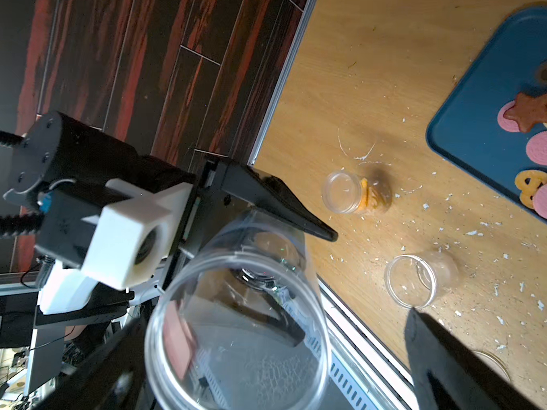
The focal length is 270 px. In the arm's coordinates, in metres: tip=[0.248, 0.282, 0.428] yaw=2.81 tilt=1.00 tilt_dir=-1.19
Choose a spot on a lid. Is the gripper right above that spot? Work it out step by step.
Lid: pixel (340, 194)
Where the gripper would land: (490, 267)
Offset right in the picture: about -0.160 m
Offset up in the picture: about 0.102 m
Picture right, in the arm's axes = (cos(yaw), sin(yaw)) = (cos(2.81), sin(2.81)) = (-0.946, 0.326)
Picture up, in the arm's axes = (-sin(yaw), cos(yaw)) = (-0.326, -0.946)
Move = offset right * picture right + offset up * picture up = -0.160 * (-0.946, 0.326) + 0.102 * (-0.326, -0.946) = (0.118, -0.149) m
Goal = tip + move = (0.248, 0.282) + (0.118, -0.149) = (0.366, 0.133) m
Length of the move = sqrt(0.118^2 + (-0.149)^2) = 0.190 m
Lined up (within 0.02 m)? 0.190 >= 0.02, so no
